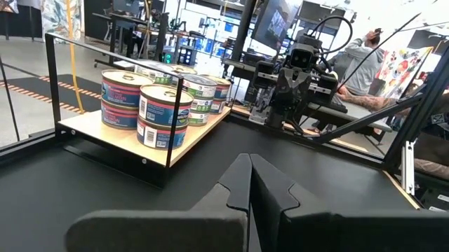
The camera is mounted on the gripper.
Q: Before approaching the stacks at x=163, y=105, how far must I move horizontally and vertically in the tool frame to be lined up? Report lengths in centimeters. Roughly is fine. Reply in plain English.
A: The gripper should go 11 cm to the left and 3 cm down.
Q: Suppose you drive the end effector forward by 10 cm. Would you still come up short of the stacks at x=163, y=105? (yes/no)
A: Yes.
